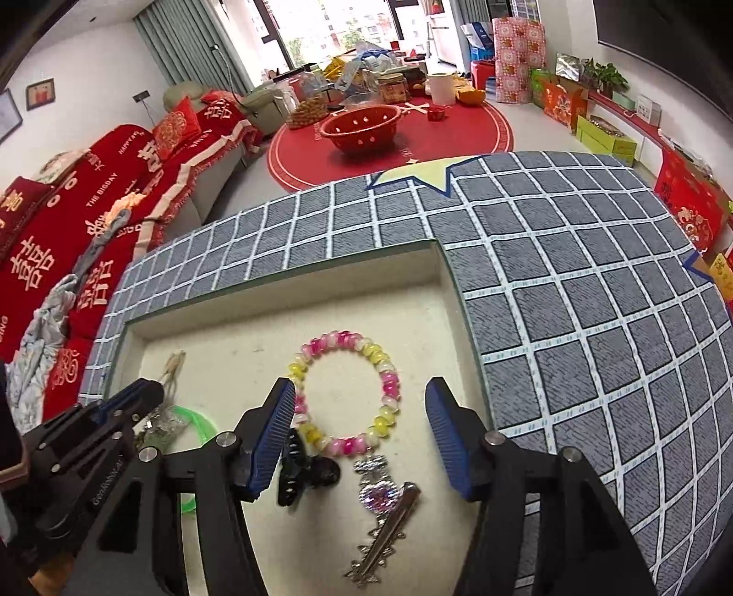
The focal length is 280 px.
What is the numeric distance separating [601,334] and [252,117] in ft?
7.852

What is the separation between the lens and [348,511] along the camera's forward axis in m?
0.116

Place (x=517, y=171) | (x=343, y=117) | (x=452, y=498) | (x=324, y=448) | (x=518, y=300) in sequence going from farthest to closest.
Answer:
(x=343, y=117) > (x=517, y=171) > (x=518, y=300) > (x=324, y=448) > (x=452, y=498)

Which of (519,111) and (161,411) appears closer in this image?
(161,411)

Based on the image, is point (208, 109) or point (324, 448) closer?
point (324, 448)

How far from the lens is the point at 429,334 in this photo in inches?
6.25

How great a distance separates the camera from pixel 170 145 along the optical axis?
53.55 inches

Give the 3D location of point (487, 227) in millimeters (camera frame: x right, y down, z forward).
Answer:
(97, -65, 191)

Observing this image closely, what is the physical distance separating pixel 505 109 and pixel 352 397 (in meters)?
2.295

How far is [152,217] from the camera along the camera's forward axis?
854 mm

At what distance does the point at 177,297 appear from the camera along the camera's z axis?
256 millimetres

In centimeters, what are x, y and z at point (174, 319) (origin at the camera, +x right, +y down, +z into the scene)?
(-15.5, 0.5, 20.1)

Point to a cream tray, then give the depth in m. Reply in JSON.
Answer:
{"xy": [284, 298], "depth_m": 0.184}

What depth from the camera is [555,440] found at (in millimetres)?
108

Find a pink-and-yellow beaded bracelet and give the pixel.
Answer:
(345, 392)

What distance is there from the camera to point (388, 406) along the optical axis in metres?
0.137

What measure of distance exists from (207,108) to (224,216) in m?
0.878

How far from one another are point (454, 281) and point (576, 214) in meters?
0.156

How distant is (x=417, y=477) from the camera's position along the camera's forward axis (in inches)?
4.68
